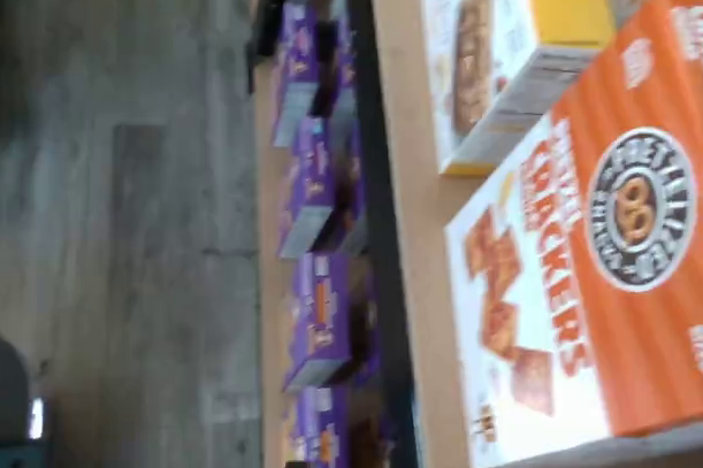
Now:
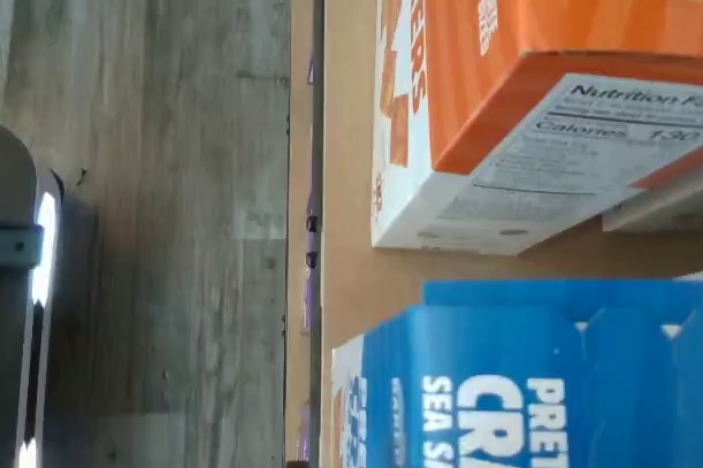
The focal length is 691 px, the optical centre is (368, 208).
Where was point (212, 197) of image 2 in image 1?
[179, 380]
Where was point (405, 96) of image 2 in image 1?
[544, 353]
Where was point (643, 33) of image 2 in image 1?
out of view
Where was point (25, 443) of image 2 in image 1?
out of view
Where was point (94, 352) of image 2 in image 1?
out of view
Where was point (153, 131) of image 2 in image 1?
[118, 314]
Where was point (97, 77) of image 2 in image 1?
[59, 262]
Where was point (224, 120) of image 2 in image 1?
[191, 299]
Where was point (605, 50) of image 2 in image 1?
out of view
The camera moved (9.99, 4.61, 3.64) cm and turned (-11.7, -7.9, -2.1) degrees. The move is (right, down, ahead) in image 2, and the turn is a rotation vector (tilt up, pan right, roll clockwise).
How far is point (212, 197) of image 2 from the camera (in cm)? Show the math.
Same point in image 1: (179, 380)
Lens distortion: small
Without the rotation = (179, 380) rotated by (11.7, 7.9, 2.1) degrees = (279, 228)
Disparity in x = 279 - 212 = 67 px
Pixels from centre = 279 - 368 = -89 px
Depth = (focal length * move right - pixels from centre * move ahead) / disparity = (691 * 9.99 - (-89) * 3.64) / 67 = (6903.09 - (-323.96)) / 67 = 7227.05 / 67 = 107.9 cm
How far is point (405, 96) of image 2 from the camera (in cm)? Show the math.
Same point in image 1: (544, 353)
Lens distortion: small
Without the rotation = (544, 353) rotated by (11.7, 7.9, 2.1) degrees = (642, 221)
Disparity in x = 642 - 405 = 237 px
Pixels from centre = 642 - 368 = 274 px
Depth = (focal length * move right - pixels from centre * move ahead) / disparity = (691 * 9.99 - 274 * 3.64) / 237 = (6903.09 - 997.36) / 237 = 5905.73 / 237 = 24.9 cm
